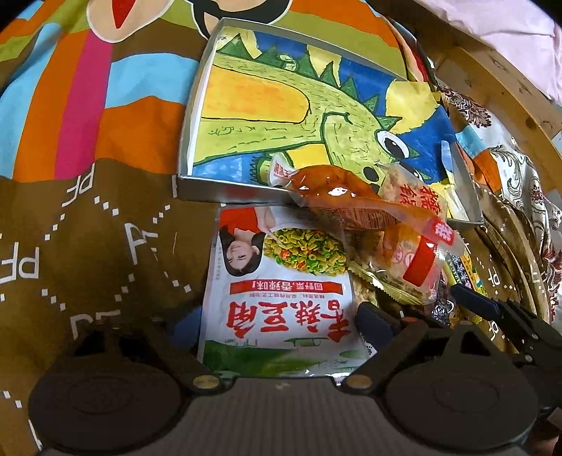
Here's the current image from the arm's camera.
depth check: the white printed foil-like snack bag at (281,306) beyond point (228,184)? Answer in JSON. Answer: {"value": false}
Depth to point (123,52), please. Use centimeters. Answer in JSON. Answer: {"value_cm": 17.1}
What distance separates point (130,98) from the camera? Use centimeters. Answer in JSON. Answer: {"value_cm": 17.6}
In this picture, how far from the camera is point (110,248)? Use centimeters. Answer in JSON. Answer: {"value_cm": 13.0}
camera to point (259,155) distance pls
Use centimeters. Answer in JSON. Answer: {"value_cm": 21.6}
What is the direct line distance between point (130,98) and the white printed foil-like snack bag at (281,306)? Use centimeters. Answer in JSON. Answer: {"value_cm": 21.5}
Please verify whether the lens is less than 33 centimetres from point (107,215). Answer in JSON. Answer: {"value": true}
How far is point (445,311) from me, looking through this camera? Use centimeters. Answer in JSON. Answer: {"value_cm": 19.4}
